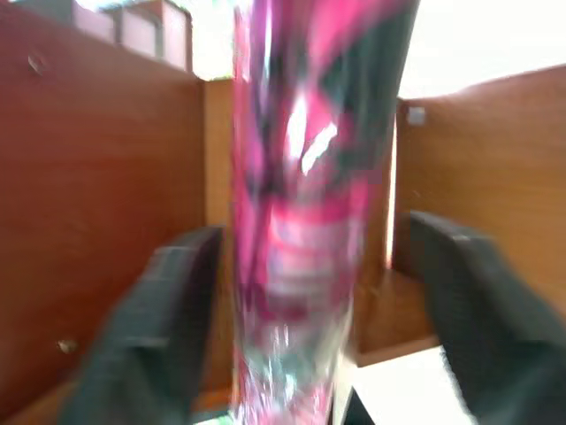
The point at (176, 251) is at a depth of 0.08 m.
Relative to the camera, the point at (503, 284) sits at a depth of 0.07 m.
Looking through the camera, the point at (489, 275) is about 0.07 m away.
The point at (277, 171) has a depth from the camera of 0.06 m.
